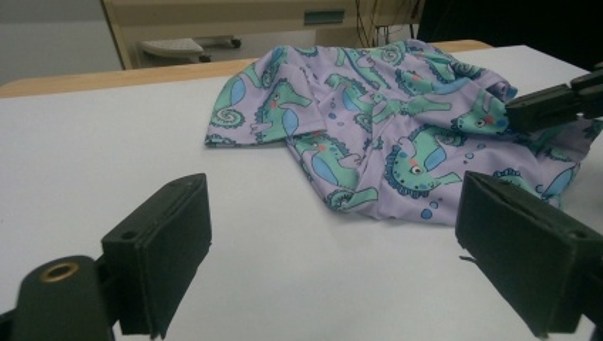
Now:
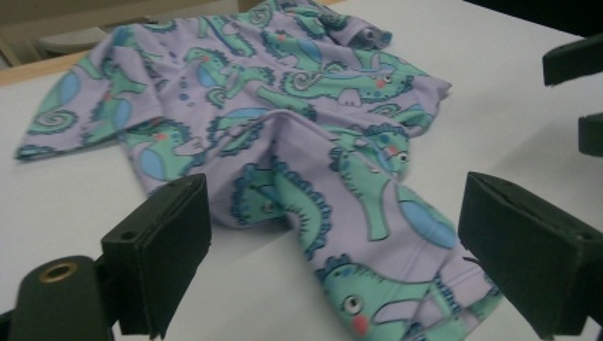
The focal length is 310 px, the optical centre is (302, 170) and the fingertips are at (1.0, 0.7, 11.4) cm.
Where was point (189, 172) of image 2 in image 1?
[359, 184]
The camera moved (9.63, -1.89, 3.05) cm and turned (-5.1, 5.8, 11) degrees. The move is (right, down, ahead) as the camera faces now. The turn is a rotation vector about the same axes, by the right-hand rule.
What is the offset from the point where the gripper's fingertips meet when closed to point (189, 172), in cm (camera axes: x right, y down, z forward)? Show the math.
Same point in image 1: (359, 184)
Lens distortion: small
With the camera's turn undone = (359, 184) rotated by (5.1, -5.8, -11) degrees = (326, 149)
Parallax in x = 326 - 189 = 137 px
Pixels from centre = 326 - 302 = 24 px
Depth = (focal length · move right - pixels from centre · move ahead) / parallax = (310 · 9.63 - 24 · 3.05) / 137 = (2985.3 - 73.2) / 137 = 2912.1 / 137 = 21.3 cm
Right of the camera = (x - centre x) · depth / focal length = (189 - 302) · 21.3 / 310 = -7.8 cm
Down from the camera = (y - centre y) · depth / focal length = (172 - 170) · 21.3 / 310 = 0.1 cm
From the fingertips = (right, down, depth) - fingertips = (-7.8, 0.1, 21.3) - (1.0, 0.7, 11.4) = (-8.8, -0.6, 9.9) cm
Between the fingers? no
